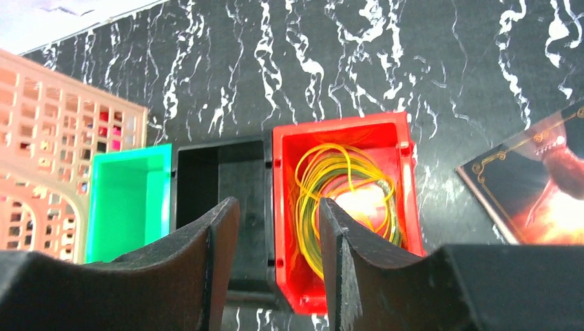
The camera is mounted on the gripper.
> The book at (x=524, y=178), left or right of the fingertips, and how much?
21.5 centimeters to the right, more or less.
> Give me the fingertip distance to the green bin at (x=130, y=176).
32.9 centimeters from the fingertips.
> how far is the book at (x=524, y=178) in front of gripper along the direction its pointing
Around 7.7 centimeters forward.
